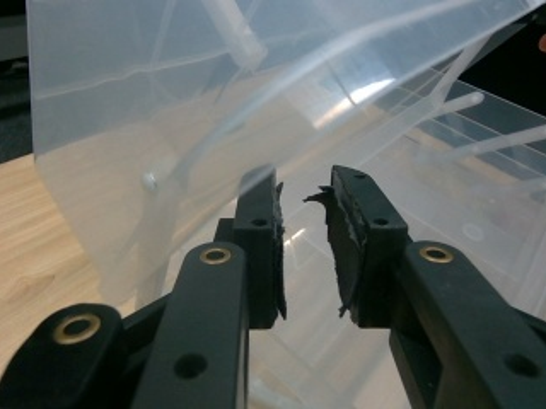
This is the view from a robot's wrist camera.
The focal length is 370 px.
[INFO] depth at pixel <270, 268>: 83 mm
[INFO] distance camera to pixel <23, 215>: 374 mm
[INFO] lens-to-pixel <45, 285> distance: 323 mm
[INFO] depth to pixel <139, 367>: 65 mm
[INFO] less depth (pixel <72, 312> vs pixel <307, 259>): Pixel <72, 312>
